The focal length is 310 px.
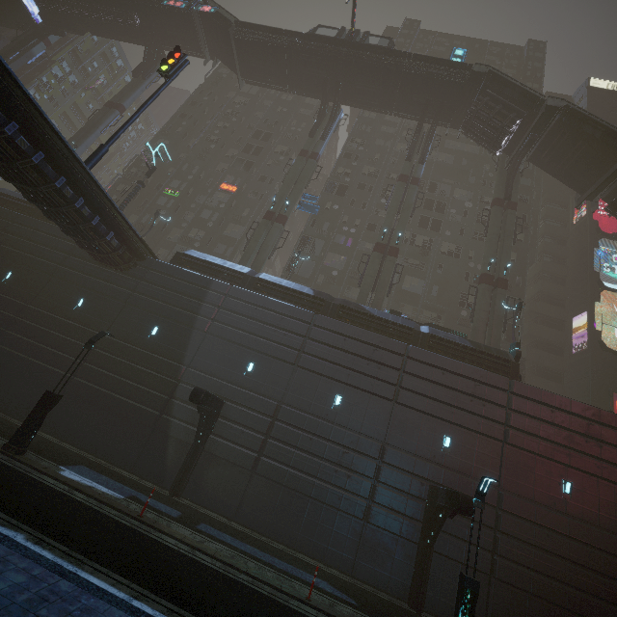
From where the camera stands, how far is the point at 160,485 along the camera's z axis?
632 inches

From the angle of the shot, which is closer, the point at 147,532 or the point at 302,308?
the point at 147,532

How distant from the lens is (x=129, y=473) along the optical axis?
15.9 metres

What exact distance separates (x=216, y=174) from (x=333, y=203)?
1678 cm

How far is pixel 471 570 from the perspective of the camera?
14.3 metres

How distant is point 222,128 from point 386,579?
4951 centimetres

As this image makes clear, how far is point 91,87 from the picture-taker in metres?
60.0

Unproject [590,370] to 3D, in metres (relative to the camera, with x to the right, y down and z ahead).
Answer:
(25.82, 5.69, 28.25)

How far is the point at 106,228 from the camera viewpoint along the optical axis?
60.5ft

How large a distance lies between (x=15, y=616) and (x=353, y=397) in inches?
572

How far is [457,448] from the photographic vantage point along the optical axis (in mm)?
16484

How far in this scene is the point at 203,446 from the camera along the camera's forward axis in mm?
16312

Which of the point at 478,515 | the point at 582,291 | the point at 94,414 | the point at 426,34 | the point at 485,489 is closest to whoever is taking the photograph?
the point at 485,489

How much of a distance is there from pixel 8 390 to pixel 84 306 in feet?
20.1

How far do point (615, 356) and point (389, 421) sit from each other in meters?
27.1

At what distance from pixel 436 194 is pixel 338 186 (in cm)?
1242

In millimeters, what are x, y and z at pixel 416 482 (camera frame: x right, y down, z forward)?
(5499, 8822, 15641)

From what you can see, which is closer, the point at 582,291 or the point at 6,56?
the point at 582,291

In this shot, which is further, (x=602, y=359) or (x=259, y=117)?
(x=259, y=117)

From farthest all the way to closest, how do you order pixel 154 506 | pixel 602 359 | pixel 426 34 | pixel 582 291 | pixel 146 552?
pixel 426 34 → pixel 582 291 → pixel 602 359 → pixel 154 506 → pixel 146 552

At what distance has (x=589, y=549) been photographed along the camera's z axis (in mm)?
14414

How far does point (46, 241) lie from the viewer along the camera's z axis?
73.3 ft

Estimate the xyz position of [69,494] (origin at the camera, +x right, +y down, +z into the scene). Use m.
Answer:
(-8.30, 6.46, 10.73)
